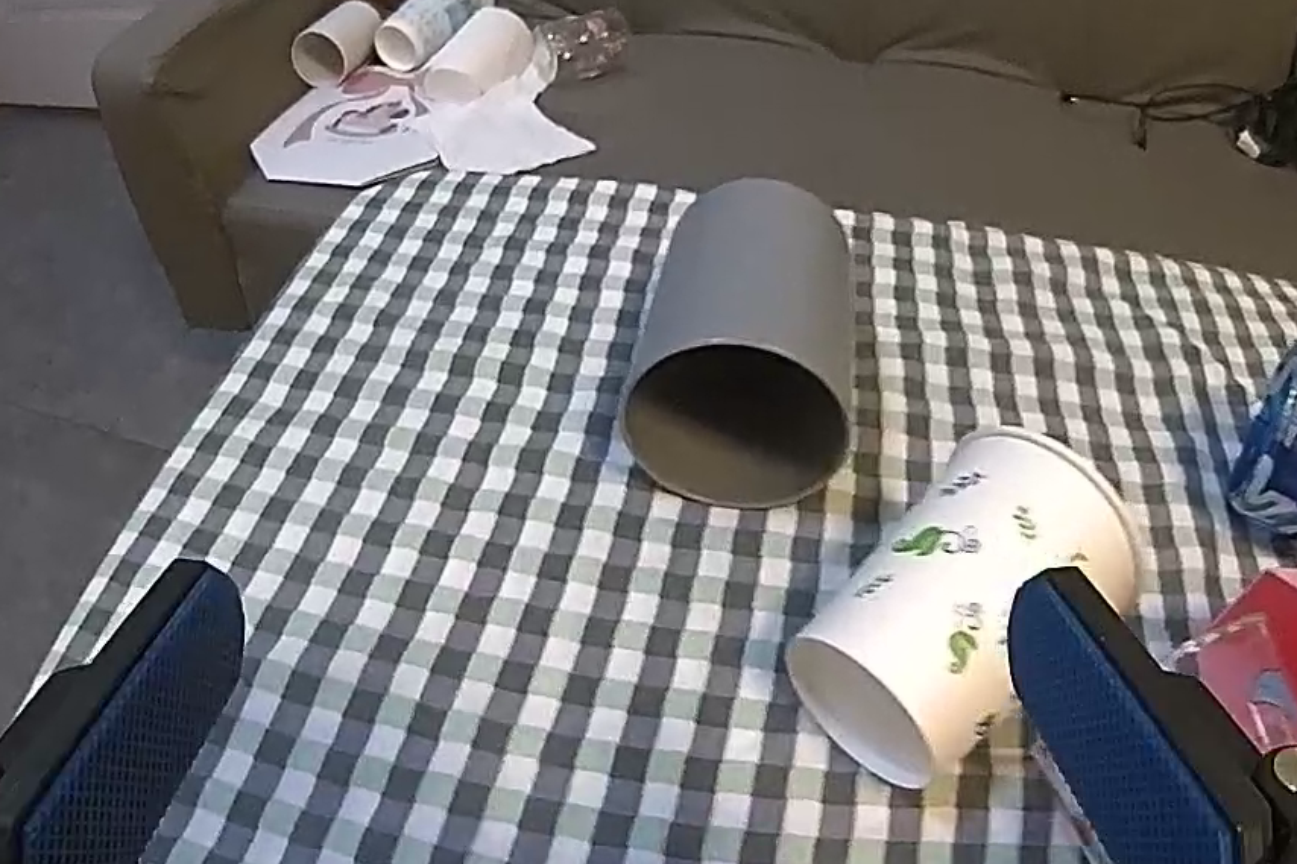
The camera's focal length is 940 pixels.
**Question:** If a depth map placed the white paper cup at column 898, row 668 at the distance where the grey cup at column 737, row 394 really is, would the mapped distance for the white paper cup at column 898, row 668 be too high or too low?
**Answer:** too high

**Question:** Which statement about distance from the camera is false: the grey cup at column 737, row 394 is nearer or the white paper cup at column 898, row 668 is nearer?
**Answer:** the grey cup is nearer

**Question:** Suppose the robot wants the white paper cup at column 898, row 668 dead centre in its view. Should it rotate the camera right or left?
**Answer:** right

